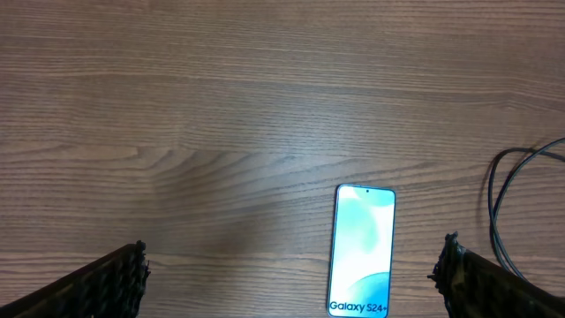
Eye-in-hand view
Query: What's the distance between the gripper's fingertips and the phone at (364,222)?
Result: approximately 277 mm
